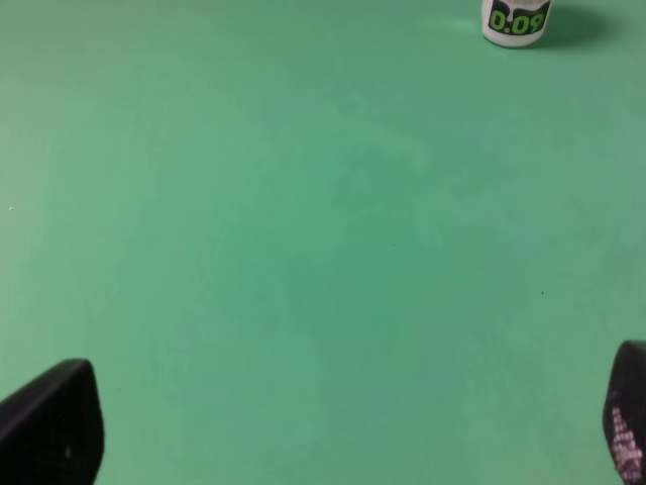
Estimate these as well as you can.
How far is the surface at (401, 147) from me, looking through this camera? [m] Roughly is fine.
Roughly 0.43 m.
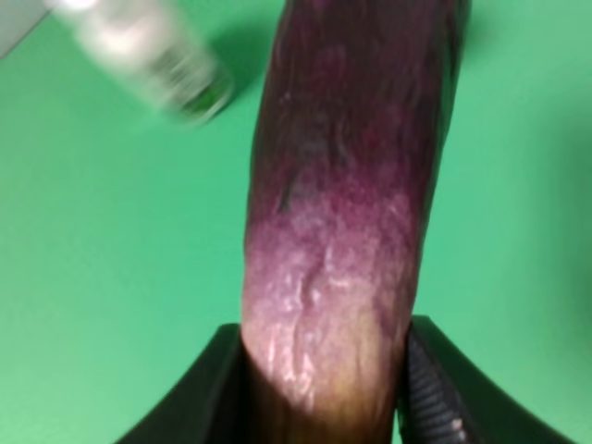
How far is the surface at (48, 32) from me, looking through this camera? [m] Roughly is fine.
Roughly 0.45 m.
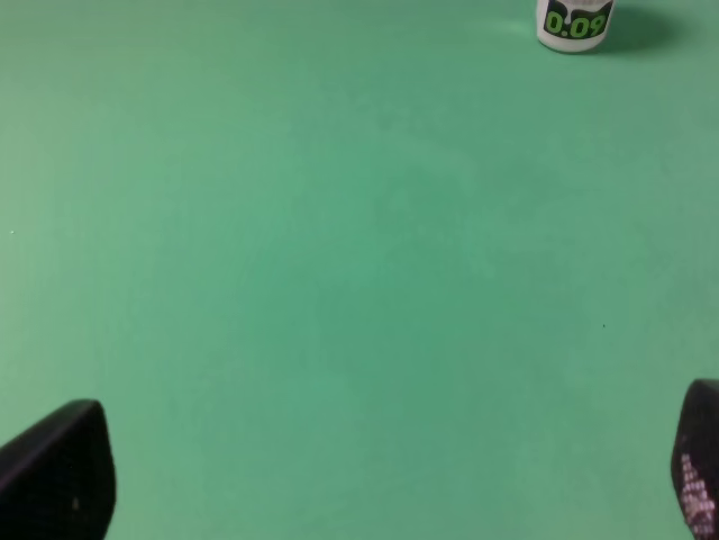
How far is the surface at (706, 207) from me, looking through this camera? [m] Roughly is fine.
Roughly 0.39 m.
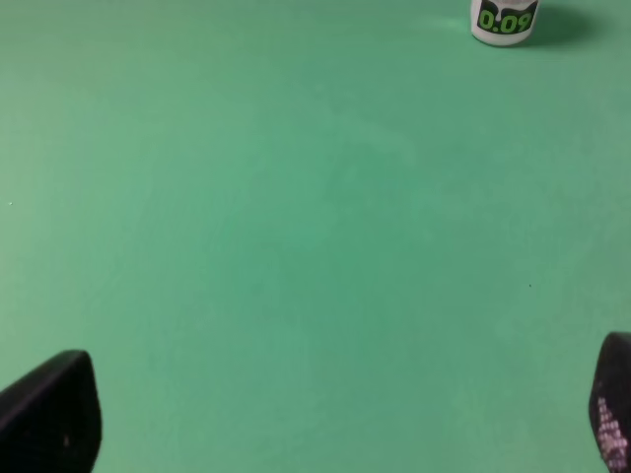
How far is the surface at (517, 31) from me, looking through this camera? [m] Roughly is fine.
Roughly 0.47 m.
